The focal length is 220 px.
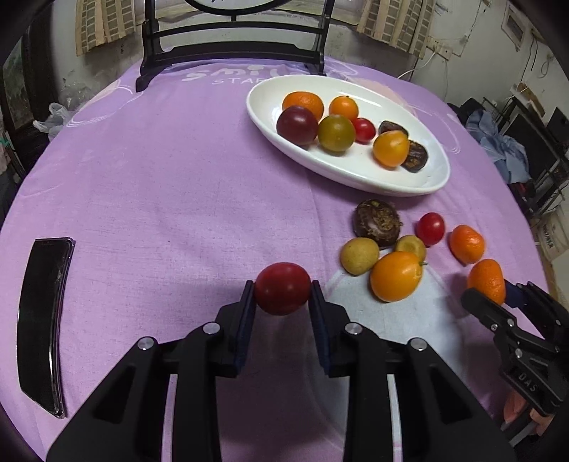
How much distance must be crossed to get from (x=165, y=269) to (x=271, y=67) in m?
0.41

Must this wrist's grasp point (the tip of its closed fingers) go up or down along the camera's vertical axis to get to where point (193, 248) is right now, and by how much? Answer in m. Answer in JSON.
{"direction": "up", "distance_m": 0.025}

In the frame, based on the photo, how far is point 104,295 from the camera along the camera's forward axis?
0.369ft

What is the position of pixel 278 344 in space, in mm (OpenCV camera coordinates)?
(-1, 66, 119)

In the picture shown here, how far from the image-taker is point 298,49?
1.024 feet

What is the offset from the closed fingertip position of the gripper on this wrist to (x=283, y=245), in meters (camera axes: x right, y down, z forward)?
(0.002, -0.027, 0.022)

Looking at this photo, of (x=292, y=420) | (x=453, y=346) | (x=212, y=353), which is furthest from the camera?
(x=453, y=346)

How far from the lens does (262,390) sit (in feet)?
0.34

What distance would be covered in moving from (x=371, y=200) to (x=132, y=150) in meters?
0.24

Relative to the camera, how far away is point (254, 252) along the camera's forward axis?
147 millimetres

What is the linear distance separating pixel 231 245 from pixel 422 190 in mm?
160

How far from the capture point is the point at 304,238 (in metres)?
0.16

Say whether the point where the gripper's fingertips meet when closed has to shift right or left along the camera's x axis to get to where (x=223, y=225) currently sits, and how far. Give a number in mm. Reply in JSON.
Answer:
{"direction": "left", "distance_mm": 41}

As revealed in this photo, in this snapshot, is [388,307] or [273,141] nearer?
[388,307]

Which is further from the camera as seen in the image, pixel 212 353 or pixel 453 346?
pixel 453 346

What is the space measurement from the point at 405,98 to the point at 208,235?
1.561 feet

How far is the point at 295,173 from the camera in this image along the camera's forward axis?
0.622 feet

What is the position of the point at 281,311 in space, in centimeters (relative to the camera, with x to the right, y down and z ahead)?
(0.0, 4.0, 10.7)

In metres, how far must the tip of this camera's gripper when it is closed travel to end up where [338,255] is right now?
0.05

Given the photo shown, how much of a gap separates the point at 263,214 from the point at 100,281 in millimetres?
137

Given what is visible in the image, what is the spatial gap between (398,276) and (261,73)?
14.95 inches

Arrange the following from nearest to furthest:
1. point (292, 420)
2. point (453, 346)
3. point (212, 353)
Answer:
point (212, 353), point (292, 420), point (453, 346)

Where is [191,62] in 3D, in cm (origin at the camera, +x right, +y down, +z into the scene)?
(-19.6, -37.3, 33.4)

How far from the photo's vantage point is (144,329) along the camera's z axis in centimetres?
10.8

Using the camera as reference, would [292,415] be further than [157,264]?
No

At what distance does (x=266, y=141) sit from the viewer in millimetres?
209

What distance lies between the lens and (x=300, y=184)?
18.4 cm
